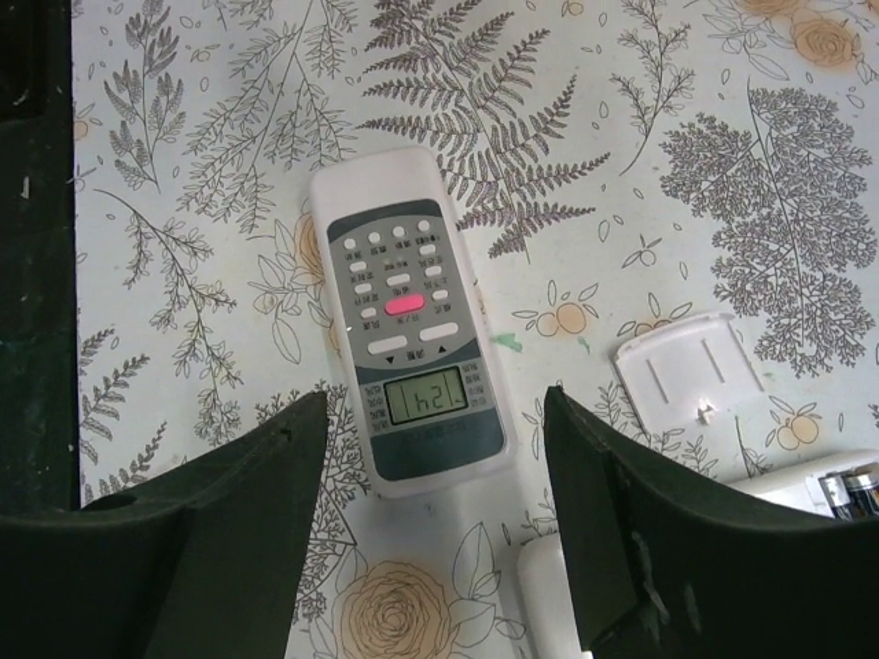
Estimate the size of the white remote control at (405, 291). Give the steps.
Physical size ≈ 13.2 cm
Edges: (374, 155), (449, 484)
Size in the image = sqrt((449 - 374)^2 + (484 - 155)^2) = 337 px
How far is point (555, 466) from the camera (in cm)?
13.5
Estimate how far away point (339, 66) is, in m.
0.25
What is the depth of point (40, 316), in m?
0.22
